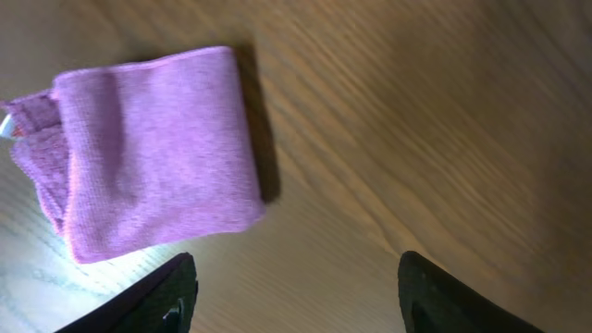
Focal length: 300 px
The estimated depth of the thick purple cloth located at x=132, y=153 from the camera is 0.195 m.
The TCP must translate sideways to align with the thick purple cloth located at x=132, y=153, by 0.106 m to the left.
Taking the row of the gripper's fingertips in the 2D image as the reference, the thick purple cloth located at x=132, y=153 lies above it.
